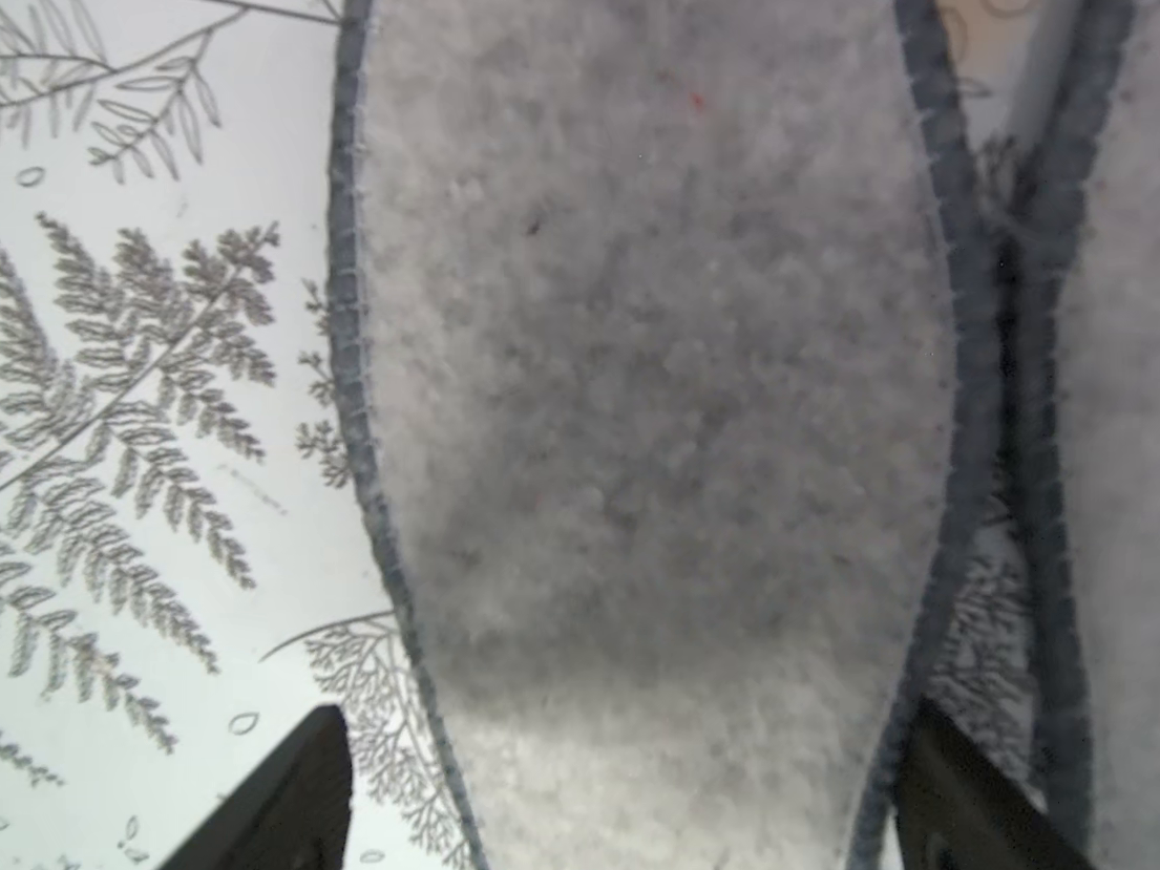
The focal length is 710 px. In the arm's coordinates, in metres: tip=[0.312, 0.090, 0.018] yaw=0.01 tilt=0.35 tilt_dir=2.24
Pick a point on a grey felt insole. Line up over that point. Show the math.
Grey felt insole: at (649, 306)
Going straight down, the gripper lands at: (619, 735)
Offset right in the picture ~ 0.004 m
Offset up in the picture ~ 0.056 m
Picture right, in the arm's axes = (cos(yaw), sin(yaw)) = (cos(0.01), sin(0.01)) = (1.000, 0.010)
Picture up, in the arm's axes = (-sin(yaw), cos(yaw)) = (-0.010, 1.000)
Move = offset right * picture right + offset up * picture up = 0.004 * (1.000, 0.010) + 0.056 * (-0.010, 1.000) = (0.003, 0.056) m
Goal = tip + move = (0.312, 0.090) + (0.003, 0.056) = (0.315, 0.146) m
Length of the move = sqrt(0.003**2 + 0.056**2) = 0.056 m
Lined up before the move (within 0.02 m)? 0.056 >= 0.02, so no
